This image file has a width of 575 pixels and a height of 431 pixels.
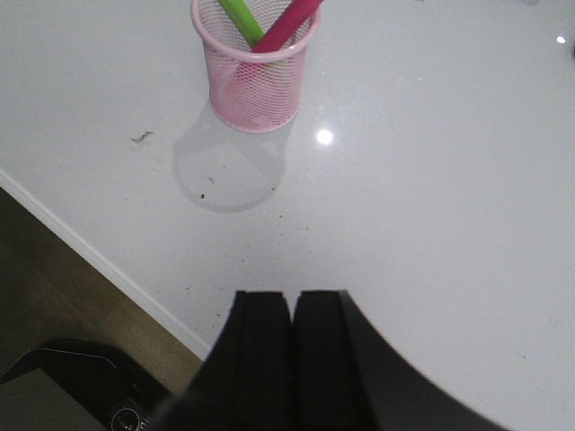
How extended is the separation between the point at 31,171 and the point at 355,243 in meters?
0.266

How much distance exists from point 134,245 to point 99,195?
53 mm

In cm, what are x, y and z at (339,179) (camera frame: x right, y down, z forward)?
(4.6, -2.2, 37.6)

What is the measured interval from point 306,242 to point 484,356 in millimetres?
154

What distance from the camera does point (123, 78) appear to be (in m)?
0.400

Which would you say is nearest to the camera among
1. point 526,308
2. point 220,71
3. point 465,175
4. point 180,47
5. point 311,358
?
point 311,358

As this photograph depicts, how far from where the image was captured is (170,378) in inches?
39.16

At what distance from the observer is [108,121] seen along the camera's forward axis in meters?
0.381

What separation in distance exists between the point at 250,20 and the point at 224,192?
0.134 m

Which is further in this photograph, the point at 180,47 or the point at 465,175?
the point at 180,47

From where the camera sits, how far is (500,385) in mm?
318

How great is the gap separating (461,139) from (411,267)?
13.3cm

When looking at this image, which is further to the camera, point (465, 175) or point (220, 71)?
point (465, 175)

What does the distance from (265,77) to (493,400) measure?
279mm

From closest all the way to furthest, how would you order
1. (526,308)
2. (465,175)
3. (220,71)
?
(220,71)
(526,308)
(465,175)

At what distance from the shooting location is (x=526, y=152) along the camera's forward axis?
1.313ft

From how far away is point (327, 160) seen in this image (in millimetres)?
382

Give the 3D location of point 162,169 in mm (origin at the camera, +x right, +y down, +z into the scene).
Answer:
(-101, -30, 367)

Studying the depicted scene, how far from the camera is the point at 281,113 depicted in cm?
37.1

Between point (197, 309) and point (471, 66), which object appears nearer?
point (197, 309)

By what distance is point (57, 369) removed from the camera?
929mm

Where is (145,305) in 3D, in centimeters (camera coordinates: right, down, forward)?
(-10.1, 7.4, 32.5)

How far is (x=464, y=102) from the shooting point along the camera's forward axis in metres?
0.417
